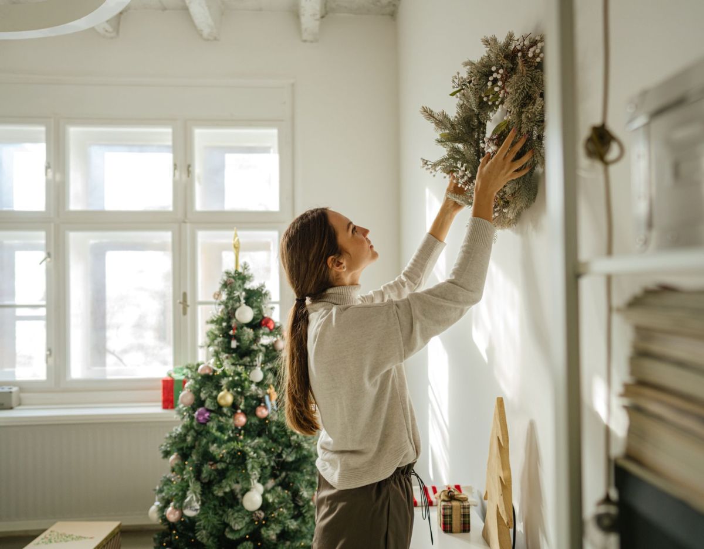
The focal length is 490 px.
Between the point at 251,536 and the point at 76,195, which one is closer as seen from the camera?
the point at 251,536

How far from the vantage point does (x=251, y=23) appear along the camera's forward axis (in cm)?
291

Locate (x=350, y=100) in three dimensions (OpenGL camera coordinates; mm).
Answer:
(-9, 1059, -2973)

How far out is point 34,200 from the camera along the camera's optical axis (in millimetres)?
2980

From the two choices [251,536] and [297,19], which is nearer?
[251,536]

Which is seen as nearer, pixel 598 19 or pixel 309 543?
pixel 598 19

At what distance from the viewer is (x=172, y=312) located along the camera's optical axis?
296 cm

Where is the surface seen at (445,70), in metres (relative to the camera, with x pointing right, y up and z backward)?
(0.35, 0.77, -1.84)

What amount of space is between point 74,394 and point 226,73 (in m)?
2.12

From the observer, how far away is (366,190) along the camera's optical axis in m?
2.97

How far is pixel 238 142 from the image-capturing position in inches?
121

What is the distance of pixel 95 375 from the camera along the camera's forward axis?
299cm

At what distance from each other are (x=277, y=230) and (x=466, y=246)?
6.88ft

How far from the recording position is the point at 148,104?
2.93m

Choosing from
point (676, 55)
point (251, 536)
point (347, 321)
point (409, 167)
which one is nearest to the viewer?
point (676, 55)

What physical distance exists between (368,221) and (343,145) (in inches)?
19.2

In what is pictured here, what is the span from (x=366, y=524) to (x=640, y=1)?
44.8 inches

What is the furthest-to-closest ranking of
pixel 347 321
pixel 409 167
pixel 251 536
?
pixel 409 167 → pixel 251 536 → pixel 347 321

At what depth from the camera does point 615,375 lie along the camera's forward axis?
18.4 inches

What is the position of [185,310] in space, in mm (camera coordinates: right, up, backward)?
(-1004, -215, -2943)

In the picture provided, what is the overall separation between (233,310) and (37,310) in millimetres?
1548

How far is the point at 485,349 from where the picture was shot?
1.51 meters

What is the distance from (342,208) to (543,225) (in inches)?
77.5
